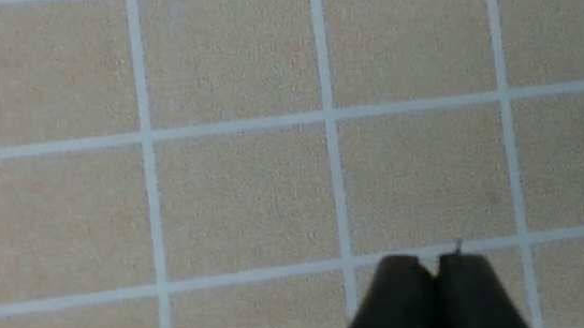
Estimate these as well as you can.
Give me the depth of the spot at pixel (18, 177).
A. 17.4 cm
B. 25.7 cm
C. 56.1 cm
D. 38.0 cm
B. 25.7 cm
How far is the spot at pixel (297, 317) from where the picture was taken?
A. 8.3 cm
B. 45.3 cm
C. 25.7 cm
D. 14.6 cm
C. 25.7 cm
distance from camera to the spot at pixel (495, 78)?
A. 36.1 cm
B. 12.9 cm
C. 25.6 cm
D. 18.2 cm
C. 25.6 cm
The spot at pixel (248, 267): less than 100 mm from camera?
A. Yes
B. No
B. No
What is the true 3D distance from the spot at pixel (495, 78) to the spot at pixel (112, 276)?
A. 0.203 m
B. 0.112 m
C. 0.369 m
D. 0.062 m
B. 0.112 m
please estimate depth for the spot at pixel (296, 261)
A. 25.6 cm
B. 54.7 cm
A. 25.6 cm
